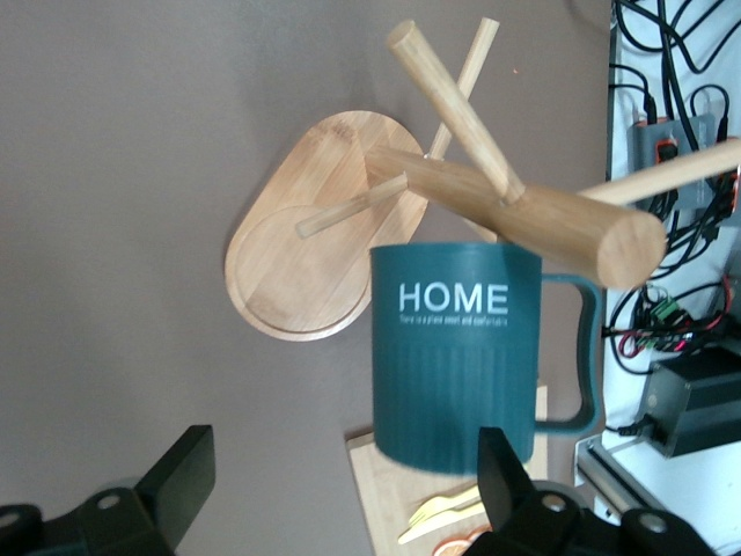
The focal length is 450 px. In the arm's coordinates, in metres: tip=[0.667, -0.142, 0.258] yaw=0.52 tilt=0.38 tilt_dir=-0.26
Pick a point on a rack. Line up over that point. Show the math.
Rack: pixel (301, 256)
Spot straight below the gripper: (283, 259)
Error right in the image ≈ 0.016 m
Error up in the image ≈ 0.002 m
Image right, in the arm's axes = (cos(yaw), sin(yaw)) = (cos(0.52), sin(0.52)) = (0.868, 0.497)
Image up, in the arm's axes = (-sin(yaw), cos(yaw)) = (-0.497, 0.868)
Move = error right × image right + error up × image up = 0.016 × (0.868, 0.497) + 0.002 × (-0.497, 0.868) = (0.013, 0.010) m
New position = tip + move = (0.667, -0.142) + (0.013, 0.010) = (0.680, -0.132) m
Length of the move = √(0.013² + 0.010²) = 0.016 m
Lined up already (within 0.02 m)? 0.016 < 0.02, so yes
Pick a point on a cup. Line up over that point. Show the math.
Cup: pixel (456, 371)
Spot straight below the gripper: (283, 259)
Error right in the image ≈ 0.050 m
Error up in the image ≈ 0.019 m (measured parallel to the ground, though from here the point appears below the landing spot)
Image right, in the arm's axes = (cos(yaw), sin(yaw)) = (cos(0.52), sin(0.52)) = (0.868, 0.497)
Image up, in the arm's axes = (-sin(yaw), cos(yaw)) = (-0.497, 0.868)
Move = error right × image right + error up × image up = 0.050 × (0.868, 0.497) + 0.019 × (-0.497, 0.868) = (0.034, 0.041) m
New position = tip + move = (0.667, -0.142) + (0.034, 0.041) = (0.701, -0.101) m
Length of the move = √(0.034² + 0.041²) = 0.053 m
Lined up already (within 0.02 m)? 0.053 ≥ 0.02, so no
